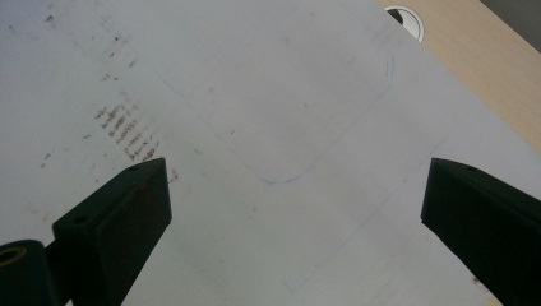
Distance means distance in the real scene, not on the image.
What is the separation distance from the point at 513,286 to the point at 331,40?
0.826 feet

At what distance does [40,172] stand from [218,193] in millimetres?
182

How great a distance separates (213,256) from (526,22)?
0.663 metres

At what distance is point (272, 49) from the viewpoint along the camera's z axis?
0.901ft

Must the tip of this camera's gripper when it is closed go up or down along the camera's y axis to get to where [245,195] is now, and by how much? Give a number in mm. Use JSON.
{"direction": "down", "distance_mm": 34}

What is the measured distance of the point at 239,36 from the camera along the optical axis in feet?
0.910

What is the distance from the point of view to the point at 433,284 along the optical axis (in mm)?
250

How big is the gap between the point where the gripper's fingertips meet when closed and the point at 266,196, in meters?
0.156

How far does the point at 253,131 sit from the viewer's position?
0.882 feet

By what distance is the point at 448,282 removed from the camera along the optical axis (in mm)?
250

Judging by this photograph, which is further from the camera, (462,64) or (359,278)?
(462,64)

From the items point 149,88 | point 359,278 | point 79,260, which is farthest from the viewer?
point 149,88

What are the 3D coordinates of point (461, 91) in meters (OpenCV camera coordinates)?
(0.184, -0.059, 0.264)

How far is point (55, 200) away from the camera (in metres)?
0.272

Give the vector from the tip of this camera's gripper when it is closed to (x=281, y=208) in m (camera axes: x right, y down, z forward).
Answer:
(0.002, 0.046, 0.149)

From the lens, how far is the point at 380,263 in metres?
0.254

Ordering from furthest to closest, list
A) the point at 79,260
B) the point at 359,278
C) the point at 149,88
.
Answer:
the point at 149,88, the point at 359,278, the point at 79,260

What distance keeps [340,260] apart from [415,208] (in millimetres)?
85

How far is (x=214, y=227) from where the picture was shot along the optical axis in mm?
263

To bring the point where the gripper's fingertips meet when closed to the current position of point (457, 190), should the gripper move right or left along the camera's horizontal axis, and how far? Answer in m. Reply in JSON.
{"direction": "right", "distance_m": 0.046}

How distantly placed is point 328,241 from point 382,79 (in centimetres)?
16.3

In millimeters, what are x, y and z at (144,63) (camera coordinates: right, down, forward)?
(-127, -91, 279)

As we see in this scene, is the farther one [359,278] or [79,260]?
[359,278]

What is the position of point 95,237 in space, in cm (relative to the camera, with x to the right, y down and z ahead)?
(-3.6, 1.8, 5.7)

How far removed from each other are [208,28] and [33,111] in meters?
0.198

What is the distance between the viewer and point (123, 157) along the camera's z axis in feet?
0.894

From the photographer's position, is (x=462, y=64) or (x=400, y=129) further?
(x=462, y=64)
